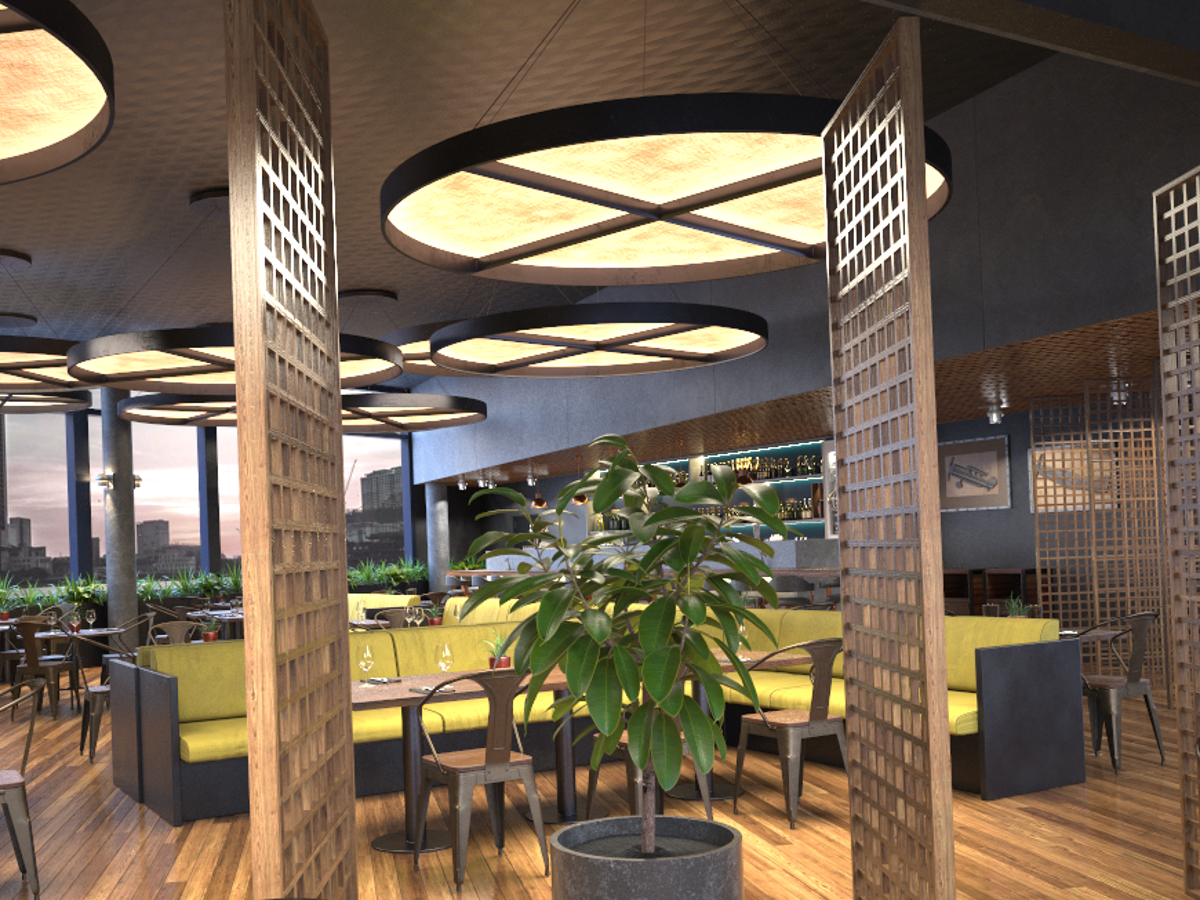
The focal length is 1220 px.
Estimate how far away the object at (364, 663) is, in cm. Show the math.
Edges: (367, 645), (366, 682)
Actual span ≈ 18.6 cm
Span in pixels = √((367 − 366)² + (682 − 645)²) = 37 px
Depth = focal length × actual span / span in pixels = 1220 × 18.6 / 37 = 613.3 cm
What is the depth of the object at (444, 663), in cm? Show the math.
Edges: (447, 645), (447, 686)
Actual span ≈ 20.2 cm
Span in pixels = 686 − 645 = 41 px
Depth = focal length × actual span / span in pixels = 1220 × 20.2 / 41 = 601.1 cm
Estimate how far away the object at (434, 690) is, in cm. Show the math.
Edges: (410, 691), (453, 688)
Actual span ≈ 20.3 cm
Span in pixels = √((453 − 410)² + (691 − 688)²) = 43 px
Depth = focal length × actual span / span in pixels = 1220 × 20.3 / 43 = 576.0 cm
